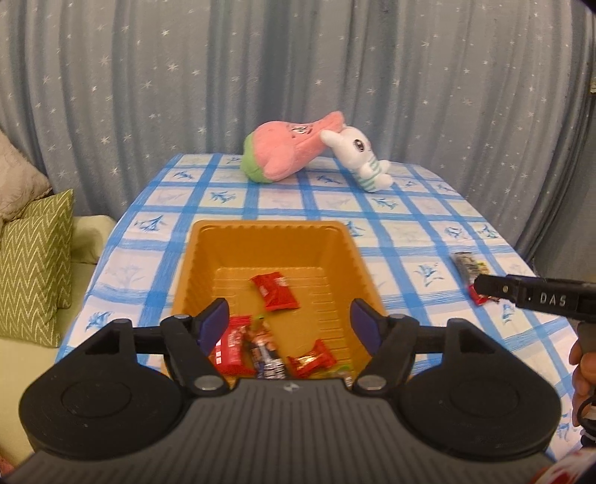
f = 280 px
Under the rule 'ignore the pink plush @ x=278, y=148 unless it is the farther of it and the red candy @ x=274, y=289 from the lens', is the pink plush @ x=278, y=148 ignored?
no
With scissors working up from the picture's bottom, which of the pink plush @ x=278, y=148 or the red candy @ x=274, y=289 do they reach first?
the red candy
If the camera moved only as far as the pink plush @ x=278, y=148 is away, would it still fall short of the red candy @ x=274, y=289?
no
